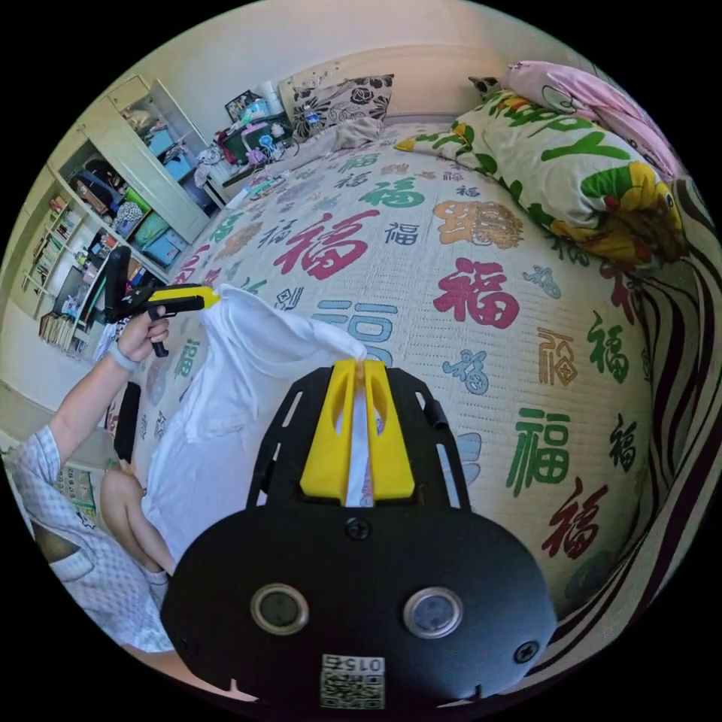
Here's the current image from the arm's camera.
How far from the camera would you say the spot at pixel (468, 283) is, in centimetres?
Roughly 28.7 cm.
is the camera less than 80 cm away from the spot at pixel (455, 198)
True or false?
true
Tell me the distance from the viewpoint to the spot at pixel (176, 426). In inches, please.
Approximately 13.7 in.
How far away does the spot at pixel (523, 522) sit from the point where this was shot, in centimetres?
Roughly 16.9 cm.
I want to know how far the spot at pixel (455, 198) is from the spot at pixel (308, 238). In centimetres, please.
Estimated: 35.5 cm.
